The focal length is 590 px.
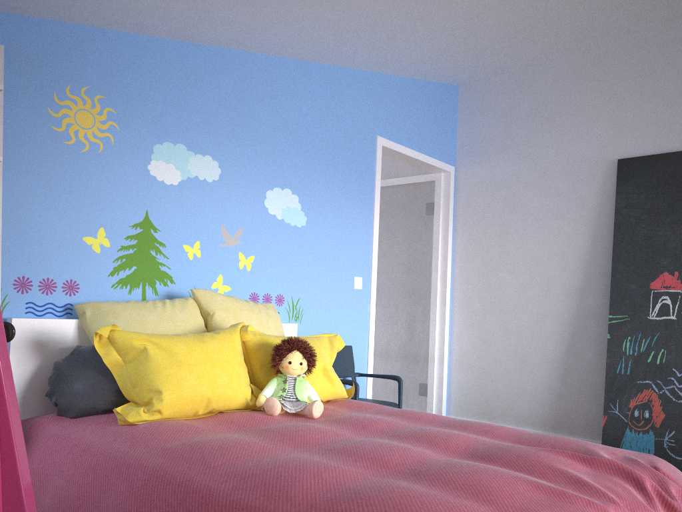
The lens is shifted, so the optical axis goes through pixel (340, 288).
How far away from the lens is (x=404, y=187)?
510 centimetres

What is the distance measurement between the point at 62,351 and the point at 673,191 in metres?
3.65

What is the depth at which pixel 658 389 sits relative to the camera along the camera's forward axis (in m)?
3.65

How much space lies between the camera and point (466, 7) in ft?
9.60

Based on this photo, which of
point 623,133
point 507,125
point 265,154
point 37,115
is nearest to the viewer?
point 37,115

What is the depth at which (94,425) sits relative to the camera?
2099 millimetres

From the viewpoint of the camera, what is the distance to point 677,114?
3.84 m

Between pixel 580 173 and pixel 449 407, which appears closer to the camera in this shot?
pixel 580 173

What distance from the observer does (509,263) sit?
4.55 metres

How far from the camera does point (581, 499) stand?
4.94ft

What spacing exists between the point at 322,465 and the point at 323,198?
93.5 inches

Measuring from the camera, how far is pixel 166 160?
2.89 m

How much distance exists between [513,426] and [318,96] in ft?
9.10

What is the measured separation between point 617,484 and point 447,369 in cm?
316

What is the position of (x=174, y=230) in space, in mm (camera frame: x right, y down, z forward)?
(-825, -289, 2929)

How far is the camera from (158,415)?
211 centimetres

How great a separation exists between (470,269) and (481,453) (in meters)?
3.05

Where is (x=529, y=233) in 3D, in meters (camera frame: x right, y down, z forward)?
(1.43, -0.41, 4.46)

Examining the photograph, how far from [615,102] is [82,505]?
13.3ft

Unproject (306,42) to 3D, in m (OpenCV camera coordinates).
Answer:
(-0.19, -1.34, 3.21)

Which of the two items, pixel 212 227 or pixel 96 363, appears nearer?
pixel 96 363

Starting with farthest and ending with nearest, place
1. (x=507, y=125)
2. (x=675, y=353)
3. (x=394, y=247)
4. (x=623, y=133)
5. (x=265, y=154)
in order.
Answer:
(x=394, y=247) → (x=507, y=125) → (x=623, y=133) → (x=675, y=353) → (x=265, y=154)

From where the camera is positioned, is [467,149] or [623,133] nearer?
[623,133]
